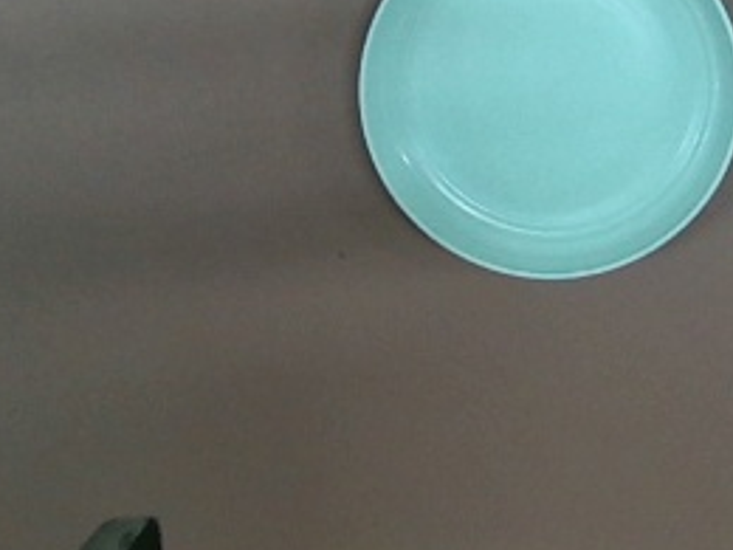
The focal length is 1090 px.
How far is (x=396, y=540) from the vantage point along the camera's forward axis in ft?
2.224

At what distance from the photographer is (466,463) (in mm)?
652

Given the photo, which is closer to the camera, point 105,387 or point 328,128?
point 328,128

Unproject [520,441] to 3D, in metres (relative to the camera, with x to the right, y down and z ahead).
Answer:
(0.090, 0.096, 0.642)

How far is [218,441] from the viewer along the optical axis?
675 millimetres

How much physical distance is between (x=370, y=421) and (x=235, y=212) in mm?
144

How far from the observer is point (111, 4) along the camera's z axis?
59.3cm

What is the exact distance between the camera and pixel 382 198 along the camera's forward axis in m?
0.605

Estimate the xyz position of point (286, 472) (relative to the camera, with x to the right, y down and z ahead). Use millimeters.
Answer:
(-44, 113, 674)

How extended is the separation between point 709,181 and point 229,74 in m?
0.263

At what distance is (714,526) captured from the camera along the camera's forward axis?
64.0cm

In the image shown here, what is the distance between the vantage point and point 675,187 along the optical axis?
1.848ft

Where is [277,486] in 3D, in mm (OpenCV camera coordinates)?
(-49, 122, 678)

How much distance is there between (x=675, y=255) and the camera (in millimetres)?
588

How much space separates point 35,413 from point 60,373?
31mm

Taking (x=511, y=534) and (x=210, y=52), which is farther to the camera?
(x=511, y=534)

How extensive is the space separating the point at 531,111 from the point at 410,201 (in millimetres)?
81

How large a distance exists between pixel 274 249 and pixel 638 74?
0.223 metres

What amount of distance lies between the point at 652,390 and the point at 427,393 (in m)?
0.129

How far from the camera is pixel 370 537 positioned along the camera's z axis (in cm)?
68.0
